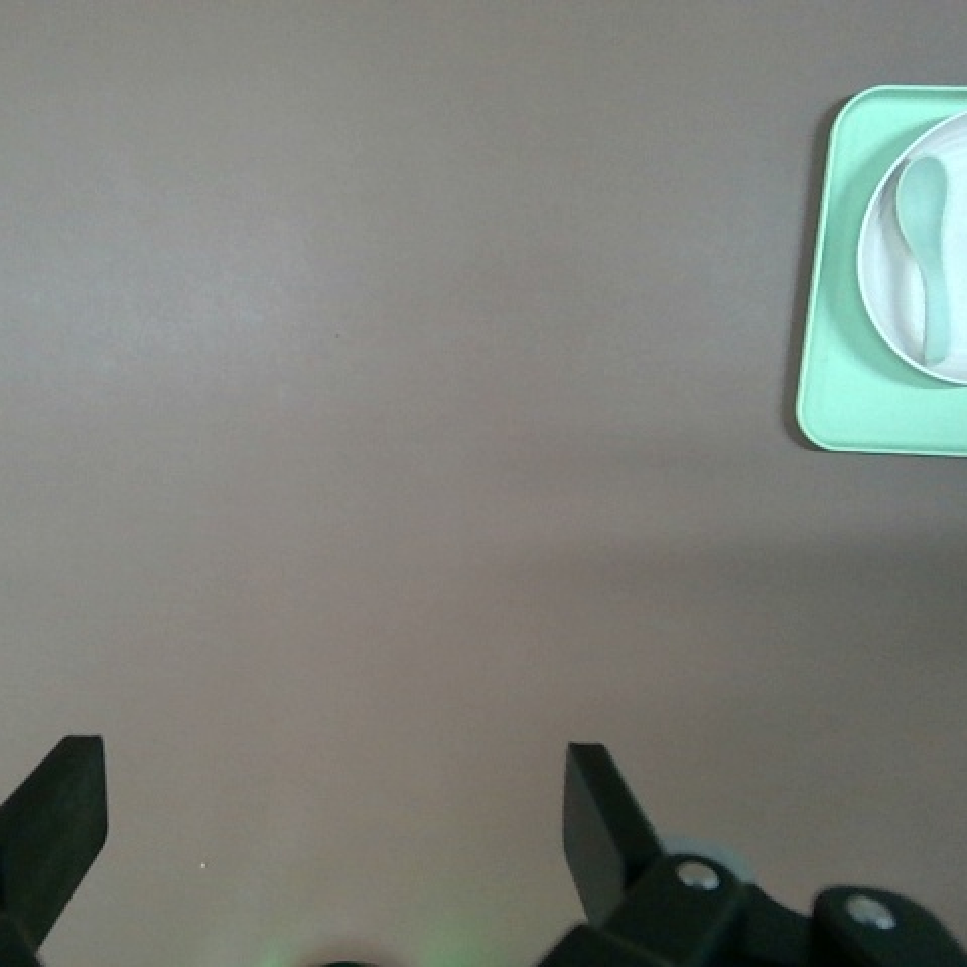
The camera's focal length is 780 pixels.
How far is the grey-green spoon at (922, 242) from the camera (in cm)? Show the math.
True span ≈ 15.1 cm
Endpoints: (920, 158), (926, 363)
Apparent span = √((926 - 920)² + (363 - 158)²) = 205 px
Distance = focal length · true span / apparent span = 780 · 15.1 / 205 = 57.5 cm
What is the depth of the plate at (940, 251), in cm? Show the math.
True span ≈ 18.5 cm
Endpoints: (940, 123), (940, 377)
Apparent span = 377 - 123 = 254 px
Distance = focal length · true span / apparent span = 780 · 18.5 / 254 = 56.8 cm
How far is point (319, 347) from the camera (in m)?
0.62
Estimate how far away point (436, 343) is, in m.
0.61
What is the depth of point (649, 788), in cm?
66.5
